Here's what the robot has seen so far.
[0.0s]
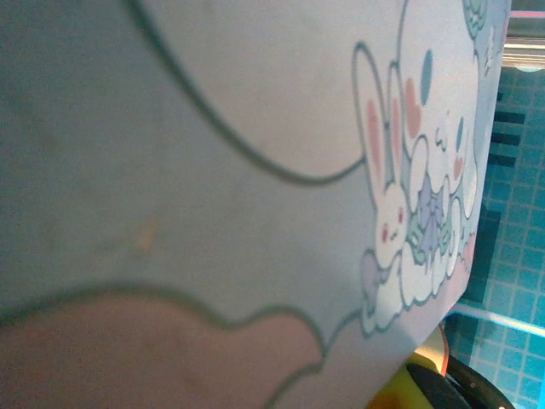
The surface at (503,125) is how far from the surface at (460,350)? 43.3 centimeters.
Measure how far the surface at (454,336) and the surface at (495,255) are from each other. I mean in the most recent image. 16.8 centimeters.
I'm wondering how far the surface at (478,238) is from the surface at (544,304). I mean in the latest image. 14.9 centimeters.
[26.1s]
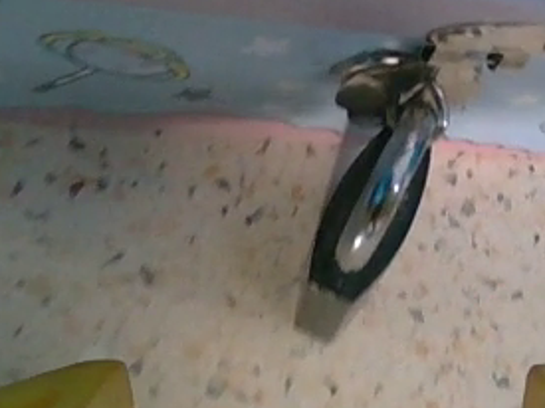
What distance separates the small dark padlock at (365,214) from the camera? 10.2 centimeters.
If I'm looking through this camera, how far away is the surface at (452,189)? 16.0 centimeters.
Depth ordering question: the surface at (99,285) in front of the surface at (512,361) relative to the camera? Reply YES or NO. YES.
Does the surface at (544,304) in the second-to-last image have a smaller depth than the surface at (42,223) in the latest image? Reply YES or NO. NO.
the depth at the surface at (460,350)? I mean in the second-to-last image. 60.5 centimeters.
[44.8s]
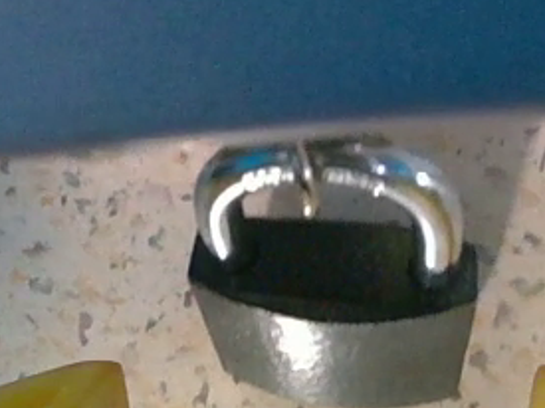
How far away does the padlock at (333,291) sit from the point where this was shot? 8.3 centimeters.
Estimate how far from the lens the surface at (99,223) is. 11.8 centimeters.
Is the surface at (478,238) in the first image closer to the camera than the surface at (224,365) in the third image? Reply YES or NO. NO.
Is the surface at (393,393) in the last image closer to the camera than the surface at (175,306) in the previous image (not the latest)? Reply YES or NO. YES.
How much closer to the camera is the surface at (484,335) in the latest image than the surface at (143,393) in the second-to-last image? 2.3 centimeters.
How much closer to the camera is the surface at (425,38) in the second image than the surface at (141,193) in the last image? 2.6 centimeters.
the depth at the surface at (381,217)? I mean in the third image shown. 10.6 centimeters.
